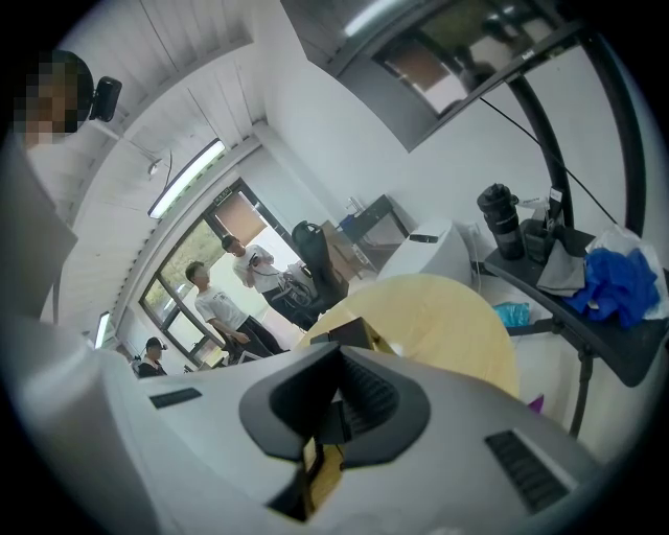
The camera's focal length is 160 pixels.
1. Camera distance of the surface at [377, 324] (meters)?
0.332 m
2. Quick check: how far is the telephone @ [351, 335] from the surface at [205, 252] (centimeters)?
289.8 cm
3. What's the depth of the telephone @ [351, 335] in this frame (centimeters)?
26.0 cm
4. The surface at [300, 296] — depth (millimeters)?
1312 mm
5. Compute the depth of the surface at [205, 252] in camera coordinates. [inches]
84.0 in
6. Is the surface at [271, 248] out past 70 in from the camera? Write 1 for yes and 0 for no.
1
